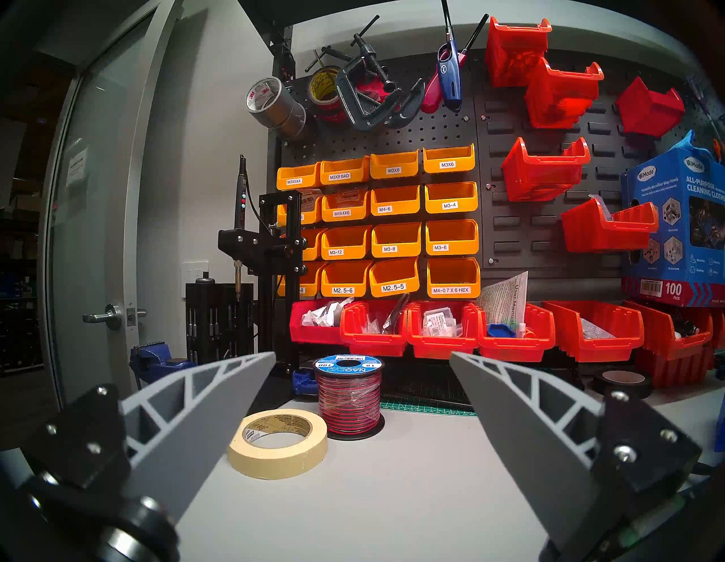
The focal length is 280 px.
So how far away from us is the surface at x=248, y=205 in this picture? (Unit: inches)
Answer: 30 inches.
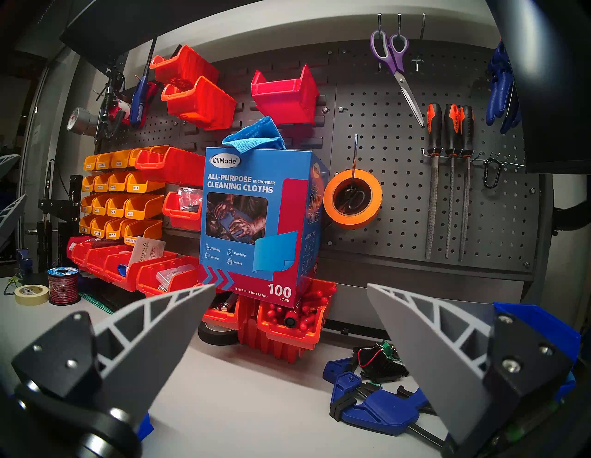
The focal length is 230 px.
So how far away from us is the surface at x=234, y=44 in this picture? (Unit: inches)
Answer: 28 inches.
